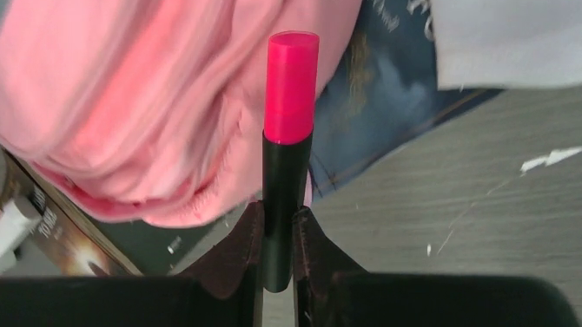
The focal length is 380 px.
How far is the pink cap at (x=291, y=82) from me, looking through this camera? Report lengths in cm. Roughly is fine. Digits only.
10

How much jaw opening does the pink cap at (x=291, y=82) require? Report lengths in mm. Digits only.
13

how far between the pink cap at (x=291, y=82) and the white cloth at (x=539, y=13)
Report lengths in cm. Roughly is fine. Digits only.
11

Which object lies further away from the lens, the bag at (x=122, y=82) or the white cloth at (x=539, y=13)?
bag

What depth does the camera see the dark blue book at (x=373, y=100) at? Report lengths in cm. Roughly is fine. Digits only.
19

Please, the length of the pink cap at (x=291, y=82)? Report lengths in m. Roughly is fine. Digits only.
0.03

